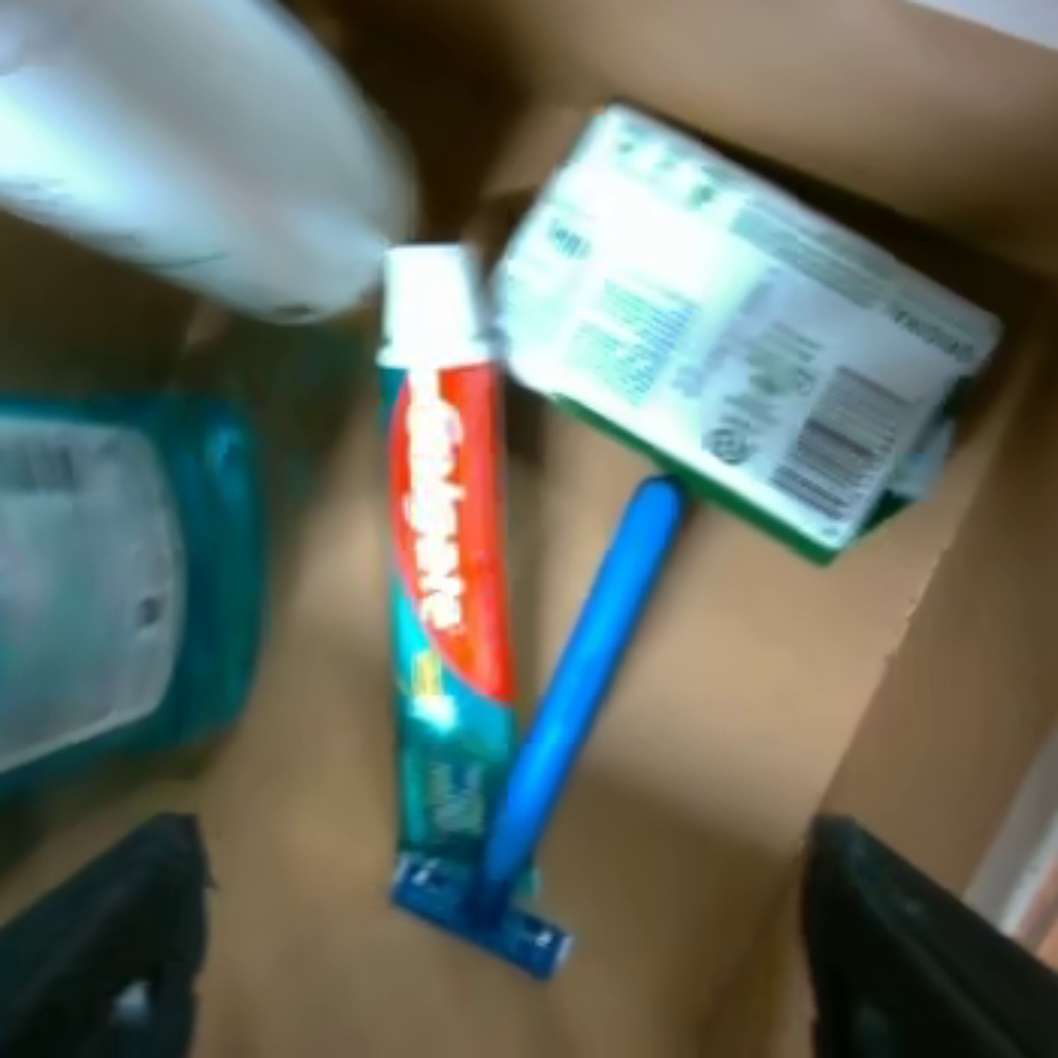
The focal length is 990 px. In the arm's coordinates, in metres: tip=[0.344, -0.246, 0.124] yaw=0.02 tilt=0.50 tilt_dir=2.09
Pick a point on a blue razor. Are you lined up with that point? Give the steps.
Blue razor: pixel (572, 696)
Going straight down, the gripper lands at: (652, 658)
Gap right in the picture ≈ -0.016 m
Gap up in the picture ≈ -0.008 m
Picture right, in the arm's axes = (cos(yaw), sin(yaw)) = (cos(0.02), sin(0.02)) = (1.000, 0.020)
Picture up, in the arm's axes = (-sin(yaw), cos(yaw)) = (-0.020, 1.000)
Move = gap right × picture right + gap up × picture up = -0.016 × (1.000, 0.020) + (-0.008) × (-0.020, 1.000) = (-0.016, -0.008) m
Goal = tip + move = (0.344, -0.246) + (-0.016, -0.008) = (0.328, -0.254) m
Distance to move = √((-0.016)² + (-0.008)²) = 0.018 m
Lined up (within 0.02 m)? 0.018 < 0.02, so yes
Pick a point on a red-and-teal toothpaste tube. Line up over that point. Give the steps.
Red-and-teal toothpaste tube: pixel (445, 575)
Going straight down, the gripper lands at: (652, 658)
Gap right in the picture ≈ -0.039 m
Gap up in the picture ≈ 0.020 m
Picture right, in the arm's axes = (cos(yaw), sin(yaw)) = (cos(0.02), sin(0.02)) = (1.000, 0.020)
Picture up, in the arm's axes = (-sin(yaw), cos(yaw)) = (-0.020, 1.000)
Move = gap right × picture right + gap up × picture up = -0.039 × (1.000, 0.020) + 0.020 × (-0.020, 1.000) = (-0.039, 0.019) m
Goal = tip + move = (0.344, -0.246) + (-0.039, 0.019) = (0.305, -0.227) m
Distance to move = √((-0.039)² + 0.019²) = 0.043 m
Already lined up (within 0.02 m)? 0.043 ≥ 0.02, so no
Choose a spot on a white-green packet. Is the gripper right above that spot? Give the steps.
White-green packet: pixel (754, 331)
Going straight down, the gripper lands at: (652, 658)
Gap right in the picture ≈ 0.021 m
Gap up in the picture ≈ 0.068 m
Picture right, in the arm's axes = (cos(yaw), sin(yaw)) = (cos(0.02), sin(0.02)) = (1.000, 0.020)
Picture up, in the arm's axes = (-sin(yaw), cos(yaw)) = (-0.020, 1.000)
Move = gap right × picture right + gap up × picture up = 0.021 × (1.000, 0.020) + 0.068 × (-0.020, 1.000) = (0.020, 0.068) m
Goal = tip + move = (0.344, -0.246) + (0.020, 0.068) = (0.364, -0.178) m
Distance to move = √(0.020² + 0.068²) = 0.071 m
Lined up (within 0.02 m)? 0.071 ≥ 0.02, so no
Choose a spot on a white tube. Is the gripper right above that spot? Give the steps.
White tube: pixel (58, 122)
Going straight down, the gripper lands at: (652, 658)
Gap right in the picture ≈ -0.048 m
Gap up in the picture ≈ 0.074 m
Picture right, in the arm's axes = (cos(yaw), sin(yaw)) = (cos(0.02), sin(0.02)) = (1.000, 0.020)
Picture up, in the arm's axes = (-sin(yaw), cos(yaw)) = (-0.020, 1.000)
Move = gap right × picture right + gap up × picture up = -0.048 × (1.000, 0.020) + 0.074 × (-0.020, 1.000) = (-0.049, 0.073) m
Goal = tip + move = (0.344, -0.246) + (-0.049, 0.073) = (0.295, -0.173) m
Distance to move = √((-0.049)² + 0.073²) = 0.088 m
Lined up (within 0.02 m)? 0.088 ≥ 0.02, so no
